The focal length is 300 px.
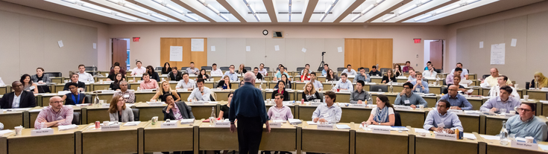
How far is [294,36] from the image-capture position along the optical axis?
1448 cm

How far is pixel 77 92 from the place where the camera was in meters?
5.82

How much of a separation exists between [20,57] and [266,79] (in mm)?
8526

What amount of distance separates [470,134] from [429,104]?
110 inches

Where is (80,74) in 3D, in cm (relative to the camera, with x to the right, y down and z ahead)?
(-597, -9, 923)

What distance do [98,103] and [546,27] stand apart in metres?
11.9

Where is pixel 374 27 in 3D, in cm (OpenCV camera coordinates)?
(479, -234, 1420)

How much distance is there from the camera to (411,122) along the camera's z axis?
4855 mm

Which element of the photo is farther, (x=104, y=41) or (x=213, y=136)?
(x=104, y=41)

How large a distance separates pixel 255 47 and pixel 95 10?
6.84 m

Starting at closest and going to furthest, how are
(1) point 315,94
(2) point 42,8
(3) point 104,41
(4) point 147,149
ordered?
(4) point 147,149, (1) point 315,94, (2) point 42,8, (3) point 104,41

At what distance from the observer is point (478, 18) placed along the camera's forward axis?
11.7m

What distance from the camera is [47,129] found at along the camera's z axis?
3467 mm

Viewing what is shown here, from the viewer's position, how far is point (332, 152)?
3.72m

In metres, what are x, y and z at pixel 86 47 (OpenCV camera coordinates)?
(-8.29, -1.29, 13.22)

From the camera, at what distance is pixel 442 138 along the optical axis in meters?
3.32

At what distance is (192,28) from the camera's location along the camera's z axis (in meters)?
14.5

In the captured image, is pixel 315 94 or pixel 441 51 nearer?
pixel 315 94

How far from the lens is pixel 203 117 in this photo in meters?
5.52

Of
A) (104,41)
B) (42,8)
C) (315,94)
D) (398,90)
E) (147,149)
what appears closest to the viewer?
(147,149)

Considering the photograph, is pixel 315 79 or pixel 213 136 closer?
pixel 213 136

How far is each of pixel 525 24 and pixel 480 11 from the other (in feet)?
4.29

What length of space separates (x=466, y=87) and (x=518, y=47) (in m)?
4.02
